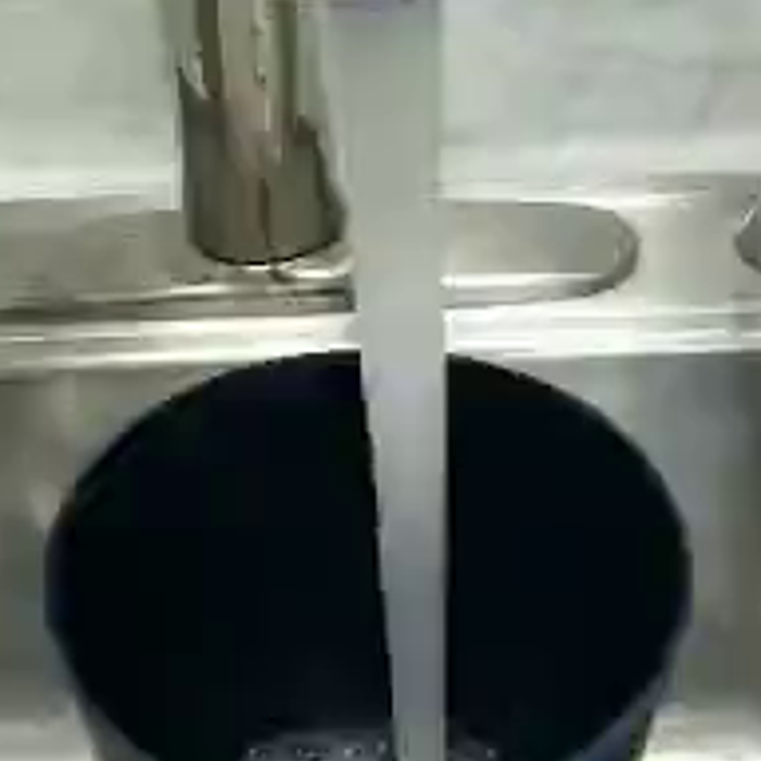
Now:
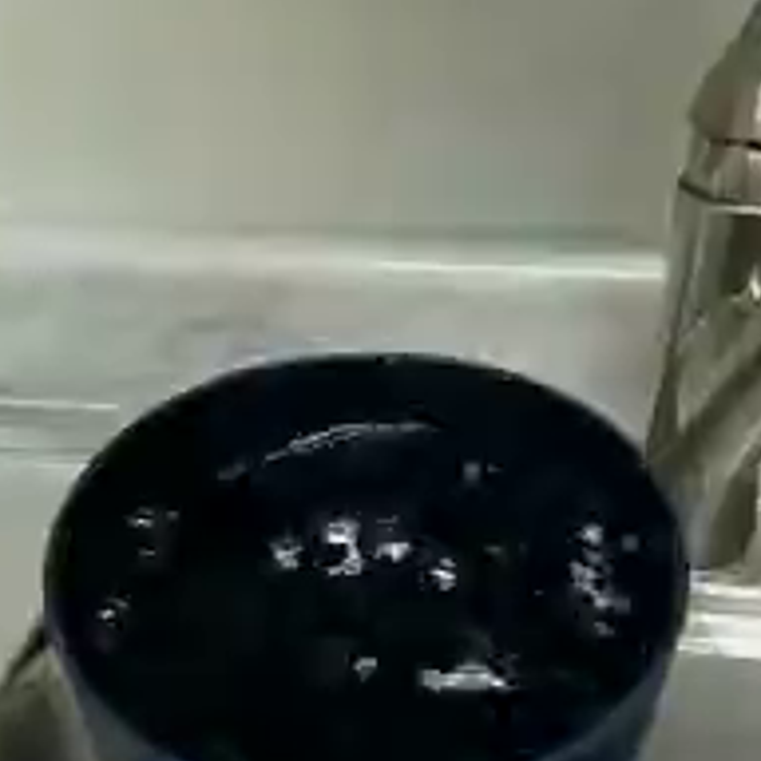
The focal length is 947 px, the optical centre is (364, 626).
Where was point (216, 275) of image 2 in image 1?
out of view
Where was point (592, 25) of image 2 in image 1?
out of view
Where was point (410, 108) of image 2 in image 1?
out of view
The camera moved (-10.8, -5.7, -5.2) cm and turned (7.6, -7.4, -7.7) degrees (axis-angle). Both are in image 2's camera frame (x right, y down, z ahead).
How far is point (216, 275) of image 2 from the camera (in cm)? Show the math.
In image 1: out of view, so can't triangulate
Estimated depth ≈ 45.0 cm
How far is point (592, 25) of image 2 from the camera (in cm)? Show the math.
In image 1: out of view, so can't triangulate
Estimated depth ≈ 37.3 cm
